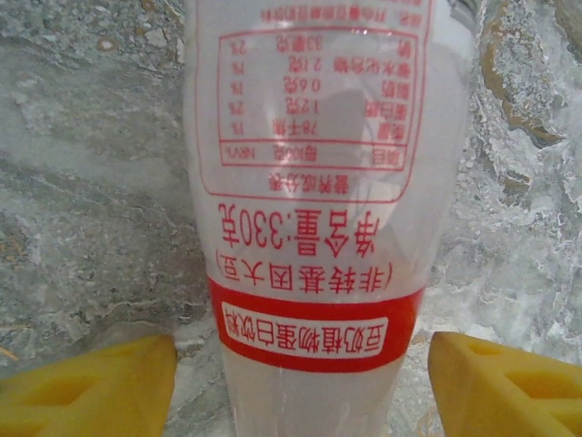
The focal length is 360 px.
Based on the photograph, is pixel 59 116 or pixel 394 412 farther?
pixel 394 412

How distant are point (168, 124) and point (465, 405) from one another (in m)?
0.096

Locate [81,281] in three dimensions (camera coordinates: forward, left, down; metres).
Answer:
(0.089, 0.054, 0.016)

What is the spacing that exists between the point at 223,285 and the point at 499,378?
5.4cm

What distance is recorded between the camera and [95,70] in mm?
89

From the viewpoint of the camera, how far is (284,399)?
0.207 feet

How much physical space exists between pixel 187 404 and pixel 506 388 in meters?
0.078

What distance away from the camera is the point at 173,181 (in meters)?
0.094

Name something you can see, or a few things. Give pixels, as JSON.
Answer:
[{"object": "red label band", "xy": [309, 359]}]

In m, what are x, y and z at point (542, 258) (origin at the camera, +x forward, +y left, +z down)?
(0.128, -0.089, 0.014)

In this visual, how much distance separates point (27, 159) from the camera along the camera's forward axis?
8.5 centimetres

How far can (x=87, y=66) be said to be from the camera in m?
0.088

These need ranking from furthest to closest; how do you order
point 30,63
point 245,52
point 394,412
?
point 394,412
point 30,63
point 245,52

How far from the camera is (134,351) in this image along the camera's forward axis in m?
0.079

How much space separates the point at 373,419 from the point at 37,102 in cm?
10.4

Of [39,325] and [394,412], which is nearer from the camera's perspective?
[39,325]

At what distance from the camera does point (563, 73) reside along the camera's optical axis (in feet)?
0.420

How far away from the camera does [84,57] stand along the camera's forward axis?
0.288ft
